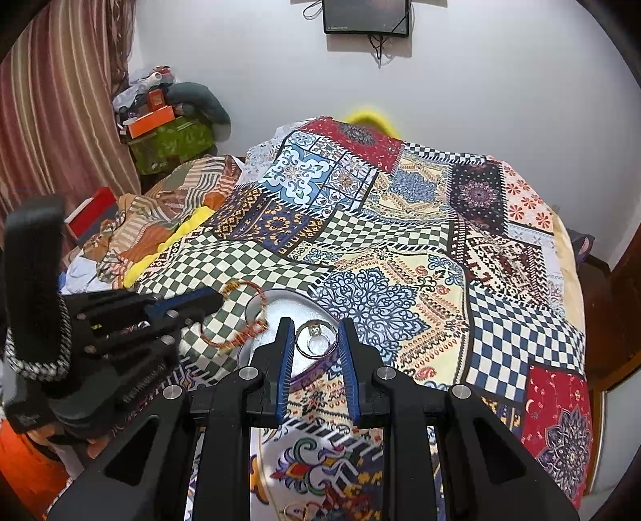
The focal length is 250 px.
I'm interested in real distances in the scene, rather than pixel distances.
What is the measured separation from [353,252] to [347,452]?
259 mm

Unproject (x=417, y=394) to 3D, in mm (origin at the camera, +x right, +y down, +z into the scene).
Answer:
(29, 39, 61)

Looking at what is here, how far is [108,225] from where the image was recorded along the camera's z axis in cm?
64.8

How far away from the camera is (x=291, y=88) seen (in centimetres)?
113.1

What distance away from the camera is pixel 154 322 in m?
0.127

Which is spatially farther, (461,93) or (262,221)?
(461,93)

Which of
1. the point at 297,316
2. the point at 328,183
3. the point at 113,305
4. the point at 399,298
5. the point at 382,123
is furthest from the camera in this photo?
the point at 382,123

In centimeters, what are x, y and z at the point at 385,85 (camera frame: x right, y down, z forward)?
(32.7, -86.4, 97.7)

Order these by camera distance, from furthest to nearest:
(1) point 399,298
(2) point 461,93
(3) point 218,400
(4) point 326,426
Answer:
1. (2) point 461,93
2. (1) point 399,298
3. (4) point 326,426
4. (3) point 218,400

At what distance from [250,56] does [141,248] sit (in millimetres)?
1220

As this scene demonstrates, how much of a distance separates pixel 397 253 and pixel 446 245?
0.077m

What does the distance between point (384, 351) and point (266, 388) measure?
169 mm

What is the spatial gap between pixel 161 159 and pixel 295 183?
1.242 metres

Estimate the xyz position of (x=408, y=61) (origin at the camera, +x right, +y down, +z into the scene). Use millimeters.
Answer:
(425, -944, 842)

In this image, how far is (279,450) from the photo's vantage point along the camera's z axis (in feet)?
0.467

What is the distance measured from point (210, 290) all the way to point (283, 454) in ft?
0.450

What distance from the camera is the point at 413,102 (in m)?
0.994

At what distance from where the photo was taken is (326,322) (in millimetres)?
221

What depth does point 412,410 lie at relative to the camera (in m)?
0.055

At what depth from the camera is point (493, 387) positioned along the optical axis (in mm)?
163

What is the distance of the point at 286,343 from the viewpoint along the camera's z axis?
0.317ft

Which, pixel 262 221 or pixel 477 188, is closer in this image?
pixel 262 221

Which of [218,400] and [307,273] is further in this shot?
[307,273]
